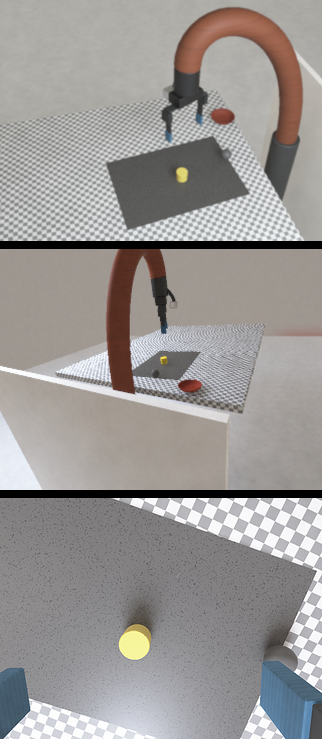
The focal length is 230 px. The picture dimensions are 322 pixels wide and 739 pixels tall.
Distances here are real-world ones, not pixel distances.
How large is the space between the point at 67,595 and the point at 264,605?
0.749 feet

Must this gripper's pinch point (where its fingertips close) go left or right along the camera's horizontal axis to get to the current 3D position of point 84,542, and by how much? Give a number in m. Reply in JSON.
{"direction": "left", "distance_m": 0.077}

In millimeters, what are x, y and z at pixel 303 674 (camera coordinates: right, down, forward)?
(174, 68, 275)

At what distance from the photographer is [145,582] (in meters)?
0.257

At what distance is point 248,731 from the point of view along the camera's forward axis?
291 millimetres

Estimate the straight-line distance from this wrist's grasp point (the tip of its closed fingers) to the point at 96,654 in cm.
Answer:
18.6

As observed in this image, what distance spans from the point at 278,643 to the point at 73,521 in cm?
27.3

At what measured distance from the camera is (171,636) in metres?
0.268

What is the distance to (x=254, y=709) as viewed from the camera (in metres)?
0.285

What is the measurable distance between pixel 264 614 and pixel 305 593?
0.168ft

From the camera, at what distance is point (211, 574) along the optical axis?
0.835 feet

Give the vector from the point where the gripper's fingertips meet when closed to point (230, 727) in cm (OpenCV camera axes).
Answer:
(9.7, 10.9, 18.7)

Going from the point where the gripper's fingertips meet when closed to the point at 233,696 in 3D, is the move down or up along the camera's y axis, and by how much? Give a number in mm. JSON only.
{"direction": "down", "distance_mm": 67}

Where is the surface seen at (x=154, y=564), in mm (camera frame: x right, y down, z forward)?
(-7, -61, 253)

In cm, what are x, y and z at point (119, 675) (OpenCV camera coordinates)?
(-5.1, 7.1, 27.9)

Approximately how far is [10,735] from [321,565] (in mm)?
437

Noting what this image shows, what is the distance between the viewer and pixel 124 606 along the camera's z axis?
0.263m

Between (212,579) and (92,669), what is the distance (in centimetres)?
18.0

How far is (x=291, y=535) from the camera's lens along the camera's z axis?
0.246 metres

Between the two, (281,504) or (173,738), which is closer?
(281,504)

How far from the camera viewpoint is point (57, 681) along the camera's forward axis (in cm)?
28.2

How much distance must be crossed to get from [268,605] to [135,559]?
0.161 m

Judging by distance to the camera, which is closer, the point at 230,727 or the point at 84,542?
the point at 84,542

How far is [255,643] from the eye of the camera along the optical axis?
268mm

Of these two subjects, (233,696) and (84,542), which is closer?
(84,542)
